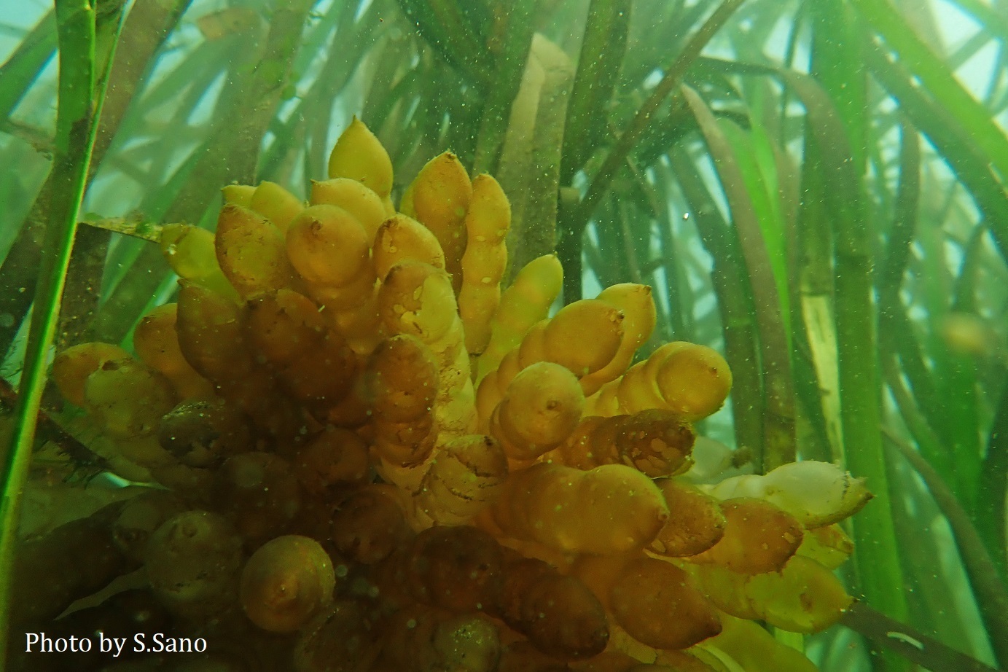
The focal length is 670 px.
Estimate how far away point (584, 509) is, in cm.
16.7
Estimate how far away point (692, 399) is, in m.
0.206
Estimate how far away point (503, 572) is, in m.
0.181
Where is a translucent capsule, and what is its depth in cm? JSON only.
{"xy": [194, 563], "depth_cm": 16.4}
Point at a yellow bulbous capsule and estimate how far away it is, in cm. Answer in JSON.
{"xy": [483, 259], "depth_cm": 23.3}
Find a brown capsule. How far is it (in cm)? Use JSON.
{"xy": [552, 609], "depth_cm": 16.8}
